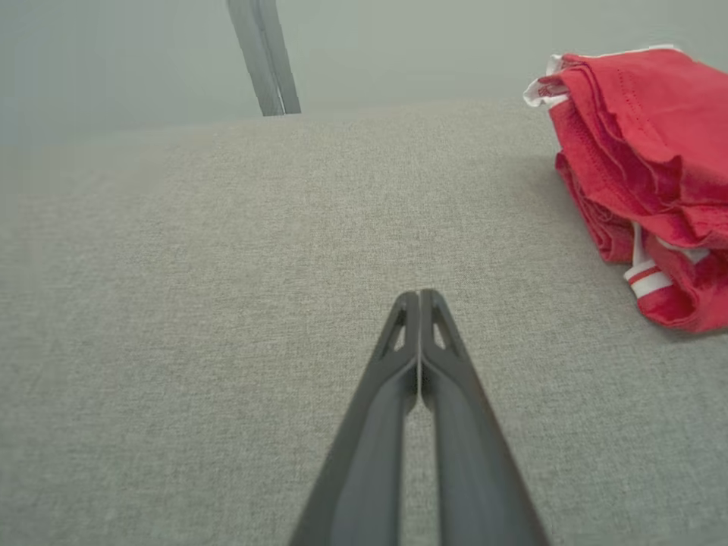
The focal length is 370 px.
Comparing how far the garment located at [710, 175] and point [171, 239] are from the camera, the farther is point [171, 239].
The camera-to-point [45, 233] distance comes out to 28.0 cm.
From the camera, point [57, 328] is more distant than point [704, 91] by 4.4 cm.
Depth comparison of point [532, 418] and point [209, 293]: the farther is point [209, 293].
